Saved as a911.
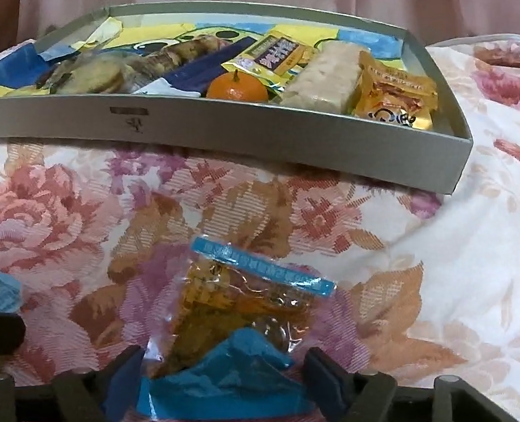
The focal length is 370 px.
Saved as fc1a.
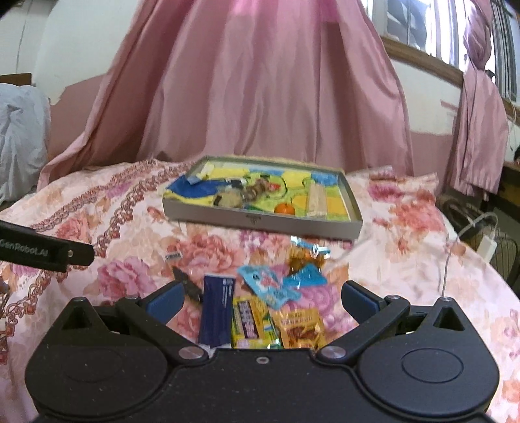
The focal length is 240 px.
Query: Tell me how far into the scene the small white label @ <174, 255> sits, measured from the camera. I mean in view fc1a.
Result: 379 millimetres
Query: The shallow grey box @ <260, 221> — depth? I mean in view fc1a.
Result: 397 millimetres
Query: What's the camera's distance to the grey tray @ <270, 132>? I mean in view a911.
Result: 191 millimetres
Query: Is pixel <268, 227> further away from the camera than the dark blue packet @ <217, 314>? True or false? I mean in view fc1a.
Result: true
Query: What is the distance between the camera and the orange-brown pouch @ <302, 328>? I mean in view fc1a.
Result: 270 millimetres
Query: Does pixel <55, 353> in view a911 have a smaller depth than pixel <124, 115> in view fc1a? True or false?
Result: true
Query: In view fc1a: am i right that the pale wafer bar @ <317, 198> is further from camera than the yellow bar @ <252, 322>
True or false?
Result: true
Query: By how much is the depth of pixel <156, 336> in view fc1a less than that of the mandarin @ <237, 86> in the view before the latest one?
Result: 147 millimetres
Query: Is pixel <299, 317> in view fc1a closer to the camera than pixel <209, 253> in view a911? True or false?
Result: false
